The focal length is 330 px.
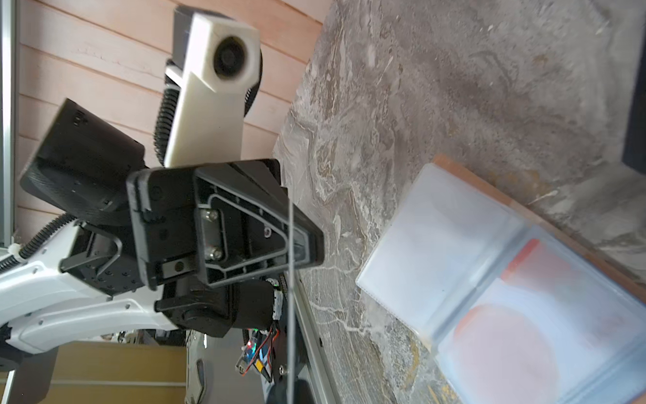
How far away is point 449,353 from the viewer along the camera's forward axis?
0.21 m

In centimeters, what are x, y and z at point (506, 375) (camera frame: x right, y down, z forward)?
(9.4, 8.5, 17.9)

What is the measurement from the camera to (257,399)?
1.407ft

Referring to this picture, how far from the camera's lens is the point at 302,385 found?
8.8 cm

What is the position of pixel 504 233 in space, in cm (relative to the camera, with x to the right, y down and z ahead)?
(9.9, 1.7, 19.4)

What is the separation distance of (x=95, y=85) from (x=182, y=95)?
48.0cm

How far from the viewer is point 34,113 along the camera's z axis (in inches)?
19.77

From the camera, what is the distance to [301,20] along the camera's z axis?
567mm

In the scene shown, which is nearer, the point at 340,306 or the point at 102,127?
the point at 102,127

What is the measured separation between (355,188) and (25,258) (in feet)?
1.07

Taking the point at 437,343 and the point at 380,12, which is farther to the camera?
the point at 380,12

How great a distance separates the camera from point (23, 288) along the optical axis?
268mm

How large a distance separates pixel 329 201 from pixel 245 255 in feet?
0.69

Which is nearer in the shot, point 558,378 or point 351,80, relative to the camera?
point 558,378

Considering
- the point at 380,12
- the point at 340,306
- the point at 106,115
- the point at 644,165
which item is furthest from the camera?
the point at 106,115

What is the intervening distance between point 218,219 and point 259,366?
0.31m

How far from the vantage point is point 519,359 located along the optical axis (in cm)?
17.6

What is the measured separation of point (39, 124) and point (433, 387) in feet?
2.22

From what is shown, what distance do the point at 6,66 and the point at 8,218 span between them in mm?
264

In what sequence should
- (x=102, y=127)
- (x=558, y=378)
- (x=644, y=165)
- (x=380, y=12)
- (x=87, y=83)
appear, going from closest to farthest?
1. (x=644, y=165)
2. (x=558, y=378)
3. (x=102, y=127)
4. (x=380, y=12)
5. (x=87, y=83)

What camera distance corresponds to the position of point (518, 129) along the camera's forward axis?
21.6 centimetres

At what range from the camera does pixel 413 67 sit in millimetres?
313

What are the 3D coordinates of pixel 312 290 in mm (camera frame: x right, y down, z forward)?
(-15, 97, 377)
